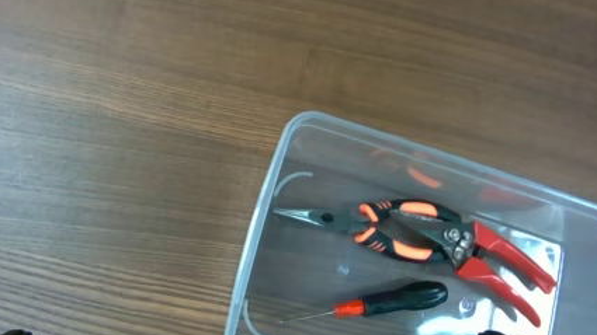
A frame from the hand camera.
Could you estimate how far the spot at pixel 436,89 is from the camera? Roughly 43.7 centimetres
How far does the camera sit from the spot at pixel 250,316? Roughly 36.3 centimetres
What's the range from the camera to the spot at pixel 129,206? Roughly 35.4 centimetres
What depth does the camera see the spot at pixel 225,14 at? Roughly 40.0 centimetres
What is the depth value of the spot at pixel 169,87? Roughly 37.7 centimetres
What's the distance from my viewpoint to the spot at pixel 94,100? Roughly 36.1 centimetres
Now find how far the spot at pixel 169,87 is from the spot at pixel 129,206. Roughly 10.4 centimetres
